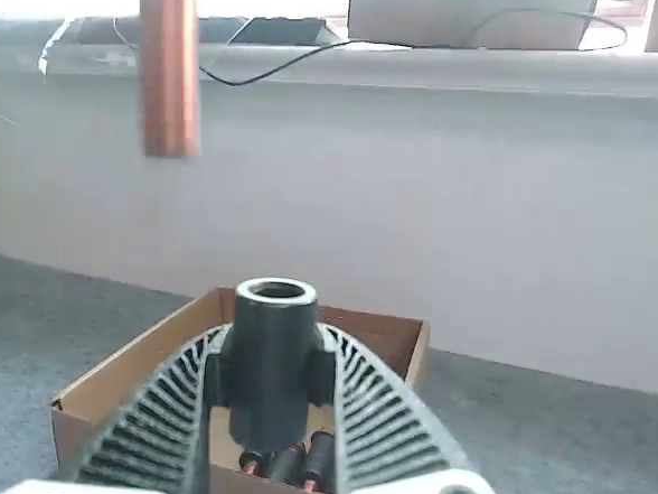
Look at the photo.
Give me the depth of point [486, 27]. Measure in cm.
approx. 35.3 centimetres
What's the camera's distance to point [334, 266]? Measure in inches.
approx. 19.4 inches
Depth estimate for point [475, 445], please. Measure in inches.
approx. 14.1 inches
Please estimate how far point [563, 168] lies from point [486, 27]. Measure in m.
approx. 0.126 metres
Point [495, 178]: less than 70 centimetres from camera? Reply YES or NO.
YES
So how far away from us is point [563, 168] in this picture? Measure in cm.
approx. 40.0 centimetres
